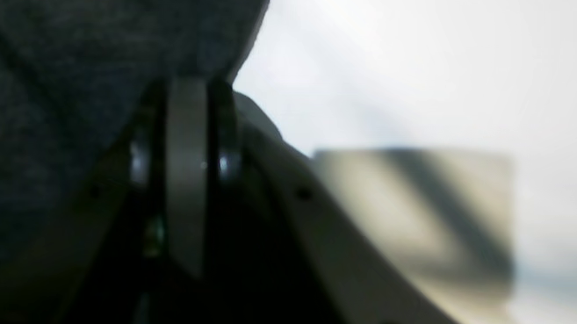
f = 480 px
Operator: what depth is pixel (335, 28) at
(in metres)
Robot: 0.109 m
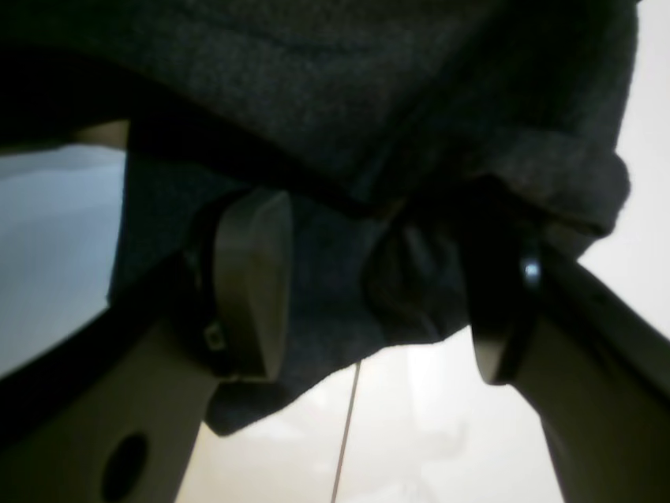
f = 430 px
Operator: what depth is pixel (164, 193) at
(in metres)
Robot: 0.145 m
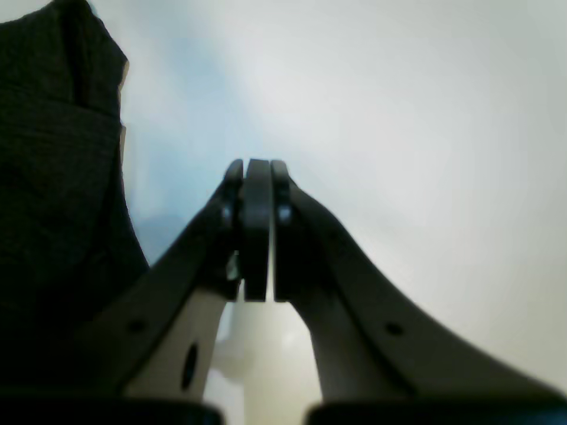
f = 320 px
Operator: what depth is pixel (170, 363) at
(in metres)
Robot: 0.059 m
